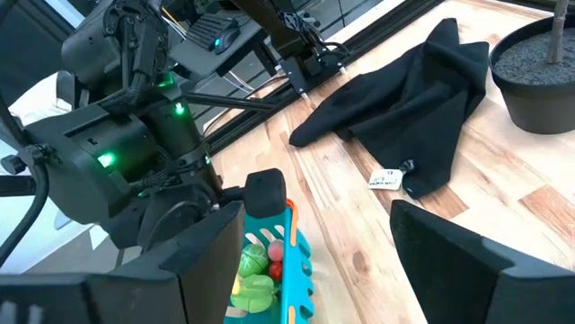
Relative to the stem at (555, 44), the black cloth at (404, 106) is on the left in the image.
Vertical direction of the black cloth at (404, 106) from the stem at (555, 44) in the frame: down
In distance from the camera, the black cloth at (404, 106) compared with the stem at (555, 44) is farther.
